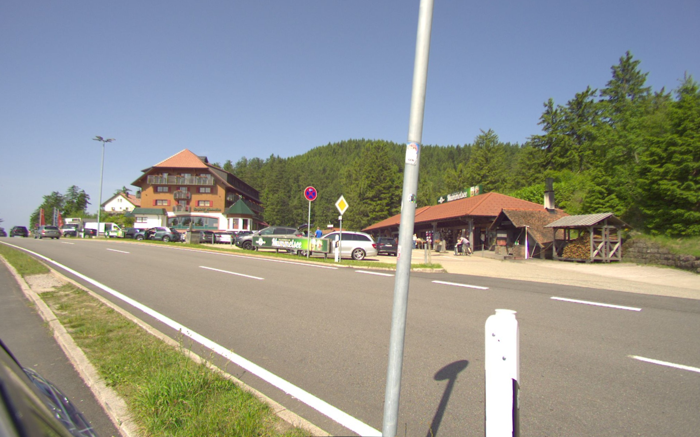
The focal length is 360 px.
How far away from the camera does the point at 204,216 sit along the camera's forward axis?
79.2 metres

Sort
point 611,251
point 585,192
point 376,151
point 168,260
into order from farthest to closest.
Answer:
point 376,151 > point 585,192 > point 611,251 > point 168,260

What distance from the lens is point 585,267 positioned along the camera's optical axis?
62.6 ft

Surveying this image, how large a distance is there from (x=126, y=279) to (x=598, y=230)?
985 inches

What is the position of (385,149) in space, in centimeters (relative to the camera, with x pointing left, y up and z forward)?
(-822, 1317, 7309)

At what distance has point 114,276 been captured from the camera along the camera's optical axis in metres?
10.3

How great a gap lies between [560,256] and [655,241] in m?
4.97

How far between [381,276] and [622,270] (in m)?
14.3

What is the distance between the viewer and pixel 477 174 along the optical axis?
229 ft

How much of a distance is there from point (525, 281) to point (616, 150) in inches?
768

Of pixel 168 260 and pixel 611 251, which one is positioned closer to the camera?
pixel 168 260

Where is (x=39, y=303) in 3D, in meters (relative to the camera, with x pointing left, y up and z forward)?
(5.54, -1.52, 6.61)

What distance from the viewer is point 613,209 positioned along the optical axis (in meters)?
24.1

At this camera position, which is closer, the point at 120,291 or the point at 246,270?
the point at 120,291

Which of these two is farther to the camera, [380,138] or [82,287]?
[82,287]

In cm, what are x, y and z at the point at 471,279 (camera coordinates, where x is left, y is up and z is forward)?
(-377, -179, 1082)

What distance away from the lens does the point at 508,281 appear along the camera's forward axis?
1062 cm

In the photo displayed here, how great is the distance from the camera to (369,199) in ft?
237

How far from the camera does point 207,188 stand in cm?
7962

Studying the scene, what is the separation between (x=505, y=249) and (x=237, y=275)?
24.4 m

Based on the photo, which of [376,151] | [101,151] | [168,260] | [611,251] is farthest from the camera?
[376,151]

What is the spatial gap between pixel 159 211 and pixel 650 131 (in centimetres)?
8010

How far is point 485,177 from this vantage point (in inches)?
2774
